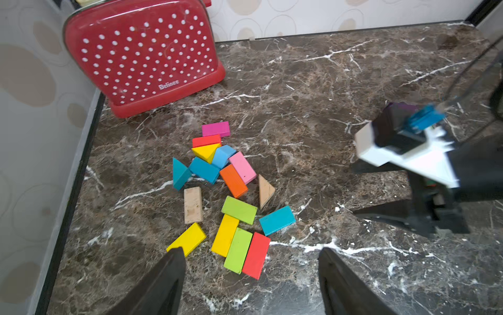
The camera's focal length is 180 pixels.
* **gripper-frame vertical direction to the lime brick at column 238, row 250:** Down.
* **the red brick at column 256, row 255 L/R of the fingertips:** Right.
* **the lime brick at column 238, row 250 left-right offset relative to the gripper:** Left by 19 mm.
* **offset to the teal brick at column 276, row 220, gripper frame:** Right by 48 mm, down by 144 mm and forward by 167 mm.
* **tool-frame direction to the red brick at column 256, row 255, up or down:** Down.
